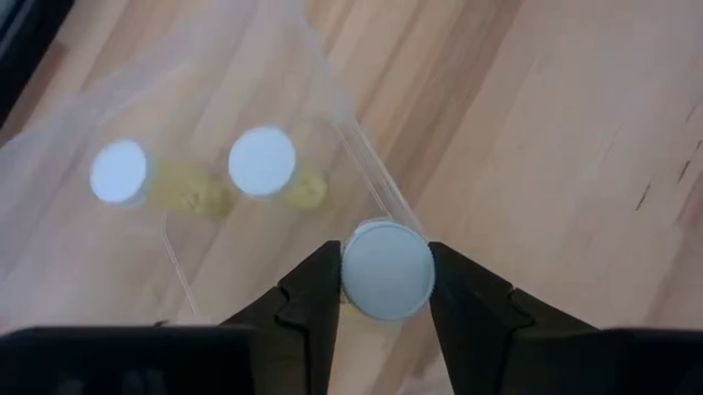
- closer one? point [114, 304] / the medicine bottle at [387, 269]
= medicine bottle at [387, 269]
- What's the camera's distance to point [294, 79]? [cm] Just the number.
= 19.3
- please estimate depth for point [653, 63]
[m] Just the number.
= 0.167
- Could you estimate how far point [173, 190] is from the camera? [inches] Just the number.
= 6.3
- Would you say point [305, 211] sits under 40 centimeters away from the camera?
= yes
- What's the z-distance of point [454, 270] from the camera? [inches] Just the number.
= 3.3
